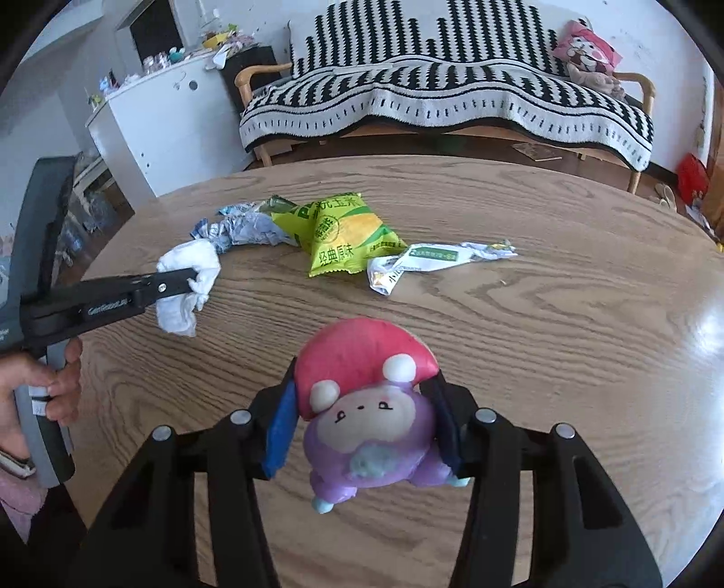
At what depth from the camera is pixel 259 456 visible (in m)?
0.064

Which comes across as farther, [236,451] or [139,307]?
[139,307]

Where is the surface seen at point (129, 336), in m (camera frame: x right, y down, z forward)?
(-0.251, 0.043, 0.217)

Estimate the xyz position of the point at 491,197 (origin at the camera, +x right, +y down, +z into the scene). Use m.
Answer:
(0.124, -0.097, 0.239)

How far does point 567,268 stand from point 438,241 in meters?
0.109

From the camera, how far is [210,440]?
0.206 ft

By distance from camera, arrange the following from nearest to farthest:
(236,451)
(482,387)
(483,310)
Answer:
(236,451) < (482,387) < (483,310)

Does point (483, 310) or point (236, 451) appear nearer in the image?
point (236, 451)

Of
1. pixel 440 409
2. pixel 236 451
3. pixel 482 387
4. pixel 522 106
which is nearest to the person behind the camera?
pixel 236 451

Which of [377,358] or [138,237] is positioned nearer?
[377,358]

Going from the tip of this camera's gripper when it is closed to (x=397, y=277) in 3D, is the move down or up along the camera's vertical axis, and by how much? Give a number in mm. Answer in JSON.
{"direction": "up", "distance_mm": 50}

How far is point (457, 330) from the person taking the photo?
0.164m

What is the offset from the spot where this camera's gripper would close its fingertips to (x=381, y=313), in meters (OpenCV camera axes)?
(0.010, -0.026, 0.053)

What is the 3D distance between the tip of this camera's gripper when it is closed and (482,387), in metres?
0.067

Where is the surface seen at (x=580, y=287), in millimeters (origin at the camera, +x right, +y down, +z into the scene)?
(161, -7, 161)

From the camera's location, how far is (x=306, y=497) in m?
0.117

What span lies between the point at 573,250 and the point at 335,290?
0.653ft

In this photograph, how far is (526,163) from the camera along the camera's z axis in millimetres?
1104

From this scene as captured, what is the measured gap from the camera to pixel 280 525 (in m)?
0.107

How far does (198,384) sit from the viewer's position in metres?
0.171

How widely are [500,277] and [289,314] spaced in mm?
154

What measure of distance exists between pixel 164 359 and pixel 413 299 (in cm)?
21.1

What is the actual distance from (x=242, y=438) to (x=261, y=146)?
127.6cm

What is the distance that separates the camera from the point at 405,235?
0.224 m

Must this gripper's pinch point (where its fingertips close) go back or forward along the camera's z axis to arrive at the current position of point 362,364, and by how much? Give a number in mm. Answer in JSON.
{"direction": "back", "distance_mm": 31}

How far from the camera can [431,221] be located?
0.755 ft

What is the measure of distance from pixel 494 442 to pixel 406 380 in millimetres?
41
